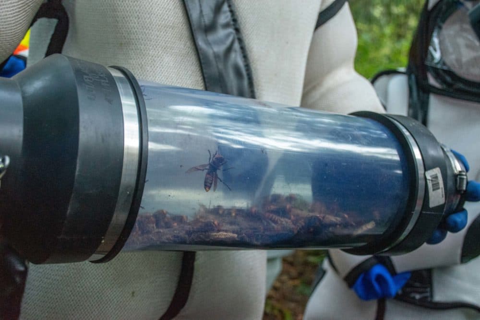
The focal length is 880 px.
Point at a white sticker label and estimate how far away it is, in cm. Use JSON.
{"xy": [435, 187], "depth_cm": 96.3}
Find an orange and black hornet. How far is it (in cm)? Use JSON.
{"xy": [211, 170], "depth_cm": 84.4}
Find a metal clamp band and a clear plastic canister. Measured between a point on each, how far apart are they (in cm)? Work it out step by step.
Metal clamp band: at (126, 165), depth ≈ 79.2 cm
Clear plastic canister: at (263, 175), depth ≈ 87.1 cm
Offset across the image ≈ 12.5 cm
Depth offset = 87.1 - 79.2 = 7.9 cm
Distance = sqrt(offset across the image^2 + depth offset^2) = sqrt(12.5^2 + 7.9^2) = 14.8 cm
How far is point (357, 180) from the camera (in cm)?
92.1
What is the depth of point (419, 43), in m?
1.370
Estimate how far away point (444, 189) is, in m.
0.977
